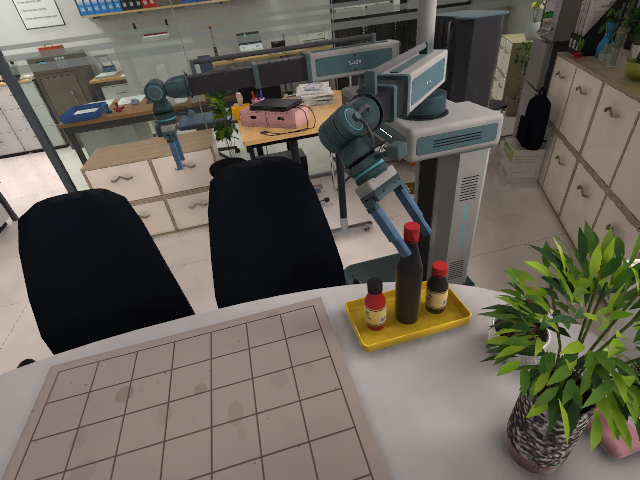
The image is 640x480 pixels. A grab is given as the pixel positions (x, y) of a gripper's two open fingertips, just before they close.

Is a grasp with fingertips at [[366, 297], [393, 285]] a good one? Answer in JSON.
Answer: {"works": false, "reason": "blocked"}

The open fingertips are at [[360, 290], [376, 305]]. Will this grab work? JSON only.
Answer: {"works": true}

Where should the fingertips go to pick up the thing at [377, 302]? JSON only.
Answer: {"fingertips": [[361, 285], [388, 303]]}

